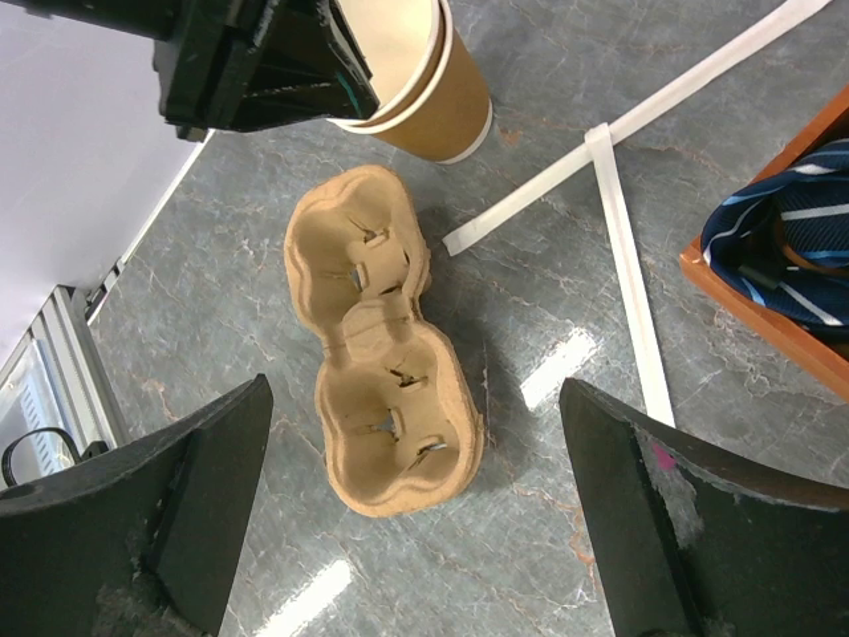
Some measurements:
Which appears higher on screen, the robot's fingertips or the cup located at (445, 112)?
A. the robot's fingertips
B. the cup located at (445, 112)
B.
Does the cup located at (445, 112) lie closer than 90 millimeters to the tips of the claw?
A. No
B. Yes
A.
